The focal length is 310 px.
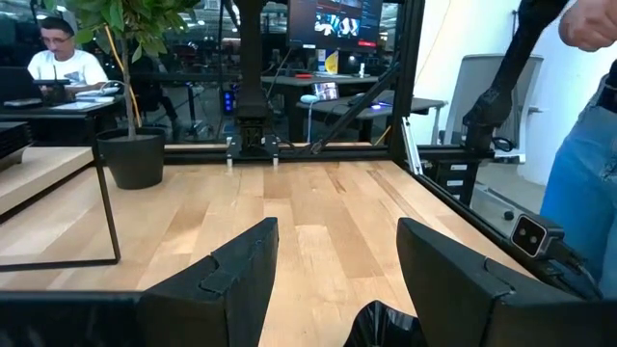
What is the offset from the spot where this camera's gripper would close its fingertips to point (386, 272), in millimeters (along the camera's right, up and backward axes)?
(82, -98, -275)

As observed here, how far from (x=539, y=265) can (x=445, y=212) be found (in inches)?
7.03

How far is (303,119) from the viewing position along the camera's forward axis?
4.236ft

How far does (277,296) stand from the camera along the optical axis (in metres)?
0.34

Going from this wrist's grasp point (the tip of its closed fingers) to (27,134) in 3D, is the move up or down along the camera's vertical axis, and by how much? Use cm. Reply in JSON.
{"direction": "up", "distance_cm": 5.7}

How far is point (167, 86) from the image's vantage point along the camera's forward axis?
307.7 cm

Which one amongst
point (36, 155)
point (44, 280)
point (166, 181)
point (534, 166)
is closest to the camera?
point (36, 155)

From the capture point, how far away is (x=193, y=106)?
3.18 meters

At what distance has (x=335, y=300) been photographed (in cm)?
33.7

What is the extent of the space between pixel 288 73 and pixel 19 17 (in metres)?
2.96

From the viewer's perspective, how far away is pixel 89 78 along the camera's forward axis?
239.8 cm

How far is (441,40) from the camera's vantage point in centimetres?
265.0

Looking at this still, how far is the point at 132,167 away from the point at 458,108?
197.8cm

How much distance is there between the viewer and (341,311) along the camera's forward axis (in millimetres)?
320

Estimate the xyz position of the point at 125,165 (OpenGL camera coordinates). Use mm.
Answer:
(-339, 22, -567)

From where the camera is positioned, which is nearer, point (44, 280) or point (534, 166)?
point (44, 280)

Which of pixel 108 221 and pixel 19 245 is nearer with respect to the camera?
pixel 108 221

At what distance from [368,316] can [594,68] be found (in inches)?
114.47

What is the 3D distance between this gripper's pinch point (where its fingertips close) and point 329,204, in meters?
0.45

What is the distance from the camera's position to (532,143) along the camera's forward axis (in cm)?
263.7

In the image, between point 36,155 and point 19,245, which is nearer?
point 36,155

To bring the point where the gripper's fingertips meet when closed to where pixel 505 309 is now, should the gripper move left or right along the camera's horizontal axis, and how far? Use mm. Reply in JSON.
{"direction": "right", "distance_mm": 25}

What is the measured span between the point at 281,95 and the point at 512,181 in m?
2.30

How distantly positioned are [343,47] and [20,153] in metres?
1.50

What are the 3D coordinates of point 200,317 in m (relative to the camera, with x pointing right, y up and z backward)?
(-0.017, -0.022, -0.048)

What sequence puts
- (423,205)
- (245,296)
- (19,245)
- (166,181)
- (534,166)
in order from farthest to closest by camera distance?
(534,166)
(166,181)
(423,205)
(19,245)
(245,296)

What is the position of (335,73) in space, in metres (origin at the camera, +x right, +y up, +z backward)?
(0.129, 0.563, -1.691)
